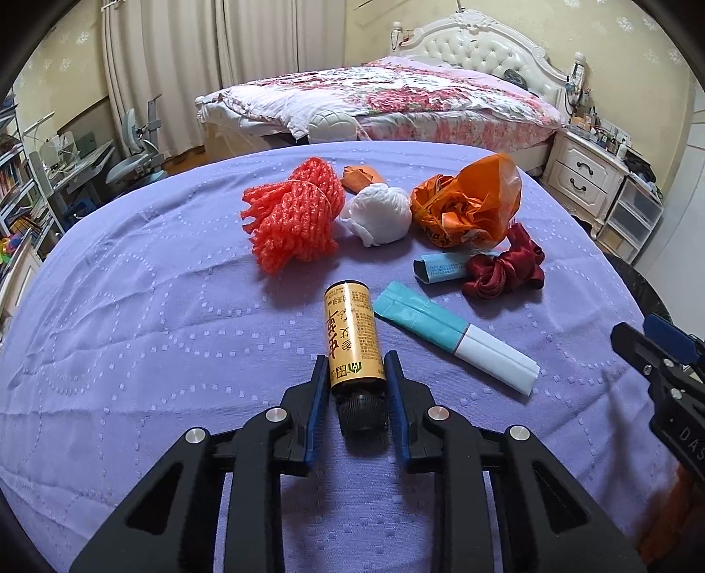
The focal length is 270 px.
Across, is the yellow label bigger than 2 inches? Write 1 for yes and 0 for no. 0
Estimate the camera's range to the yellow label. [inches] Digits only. 4.5
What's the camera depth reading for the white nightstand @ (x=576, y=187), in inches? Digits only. 45.9
